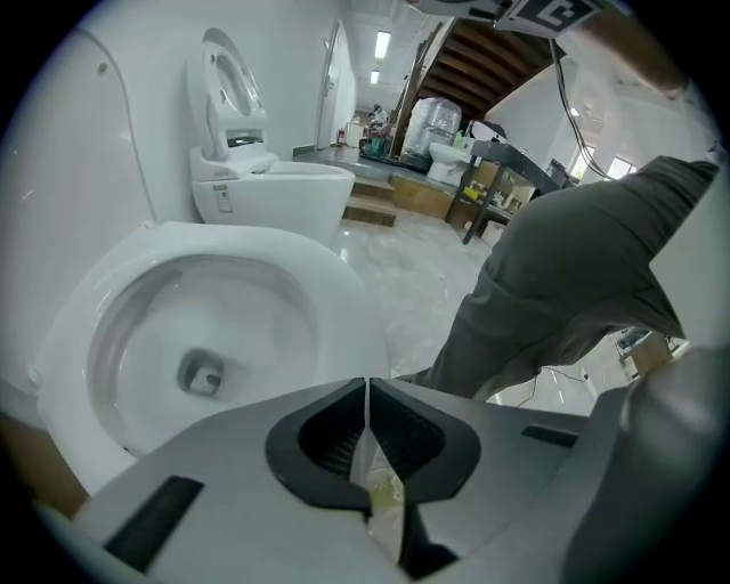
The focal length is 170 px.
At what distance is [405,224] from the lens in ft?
4.53

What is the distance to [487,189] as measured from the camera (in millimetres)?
1605

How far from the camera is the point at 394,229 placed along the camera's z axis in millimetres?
1247

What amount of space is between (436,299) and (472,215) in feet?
4.76

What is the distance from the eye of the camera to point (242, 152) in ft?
1.43

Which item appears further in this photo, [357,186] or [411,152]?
[411,152]

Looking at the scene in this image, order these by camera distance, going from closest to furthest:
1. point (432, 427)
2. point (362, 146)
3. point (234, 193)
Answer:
point (432, 427), point (234, 193), point (362, 146)

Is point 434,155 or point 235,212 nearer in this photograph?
point 235,212

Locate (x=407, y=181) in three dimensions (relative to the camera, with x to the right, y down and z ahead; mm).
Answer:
(405, -1075, 1460)

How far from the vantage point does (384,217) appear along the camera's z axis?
1215 mm

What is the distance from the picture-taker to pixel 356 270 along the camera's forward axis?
0.83 meters

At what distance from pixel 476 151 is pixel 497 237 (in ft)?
2.82

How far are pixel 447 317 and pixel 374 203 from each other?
1038 millimetres

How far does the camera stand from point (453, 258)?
3.750 feet

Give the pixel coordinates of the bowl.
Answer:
(201,341)

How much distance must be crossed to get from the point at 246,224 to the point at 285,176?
0.23 metres

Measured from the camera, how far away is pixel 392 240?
1132mm

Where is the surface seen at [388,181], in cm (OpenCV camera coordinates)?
(22.2, -108.9, 149.6)
